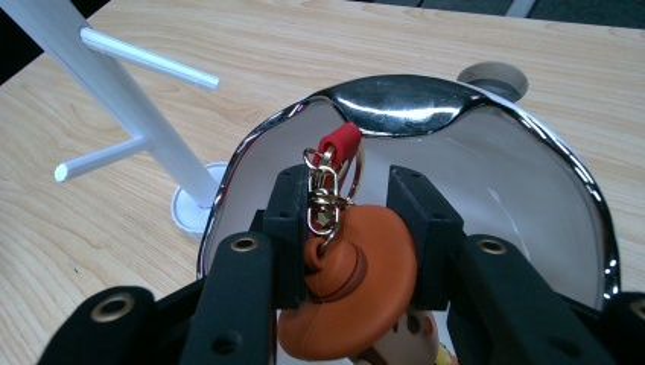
Now determine: pixel [571, 41] or pixel [510, 210], which is farther from the camera?

pixel [571, 41]

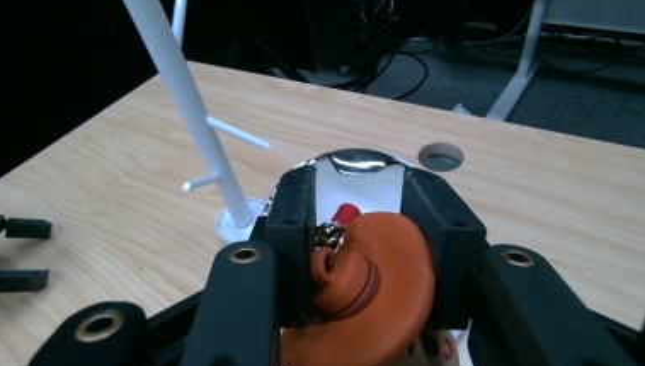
Now determine: pixel [582, 263] or pixel [521, 22], which is farther from the camera?

pixel [521, 22]

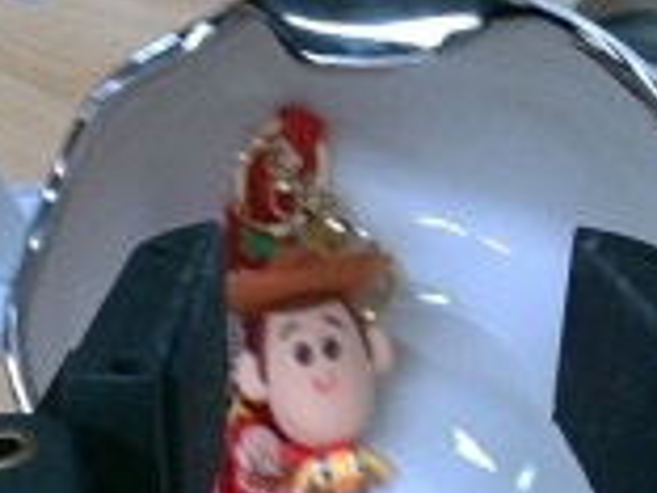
Now determine: pixel [73, 427] or pixel [242, 191], which is farther from the camera?

pixel [242, 191]

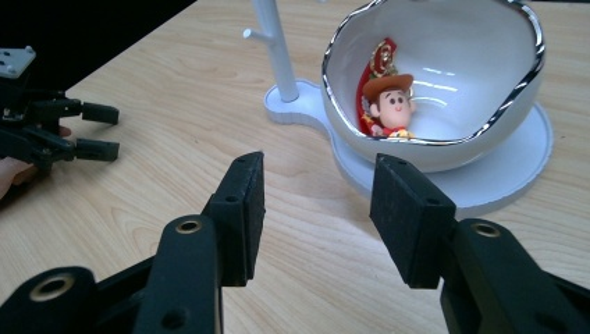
Now determine: pixel [415, 241] or pixel [128, 156], which is farther from the camera?

pixel [128, 156]

